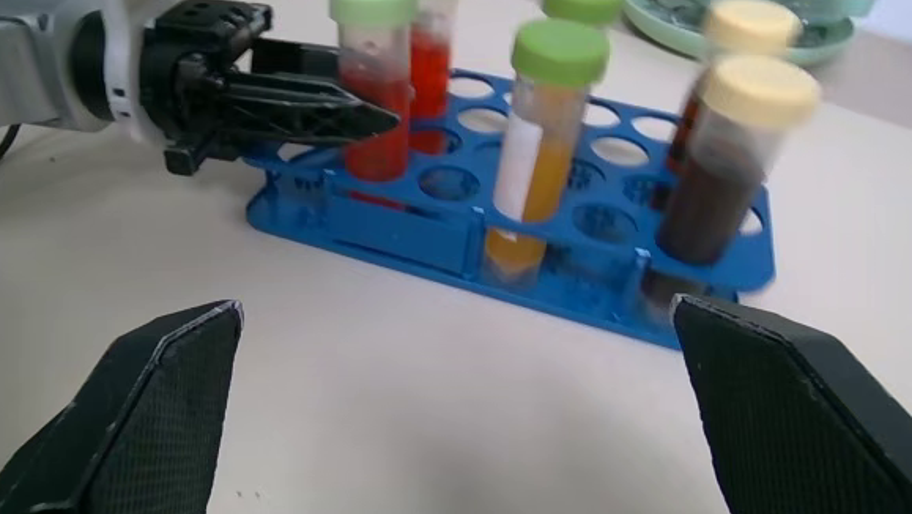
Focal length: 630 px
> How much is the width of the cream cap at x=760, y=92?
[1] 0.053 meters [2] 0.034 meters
2
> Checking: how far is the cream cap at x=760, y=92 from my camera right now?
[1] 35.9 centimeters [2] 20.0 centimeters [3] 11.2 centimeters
2
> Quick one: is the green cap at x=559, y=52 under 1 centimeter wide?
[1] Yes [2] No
2
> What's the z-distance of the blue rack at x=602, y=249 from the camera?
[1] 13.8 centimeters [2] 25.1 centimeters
2
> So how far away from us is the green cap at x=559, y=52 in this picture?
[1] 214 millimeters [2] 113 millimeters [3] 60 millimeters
1
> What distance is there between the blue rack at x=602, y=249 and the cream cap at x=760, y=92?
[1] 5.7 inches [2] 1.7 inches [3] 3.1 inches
3
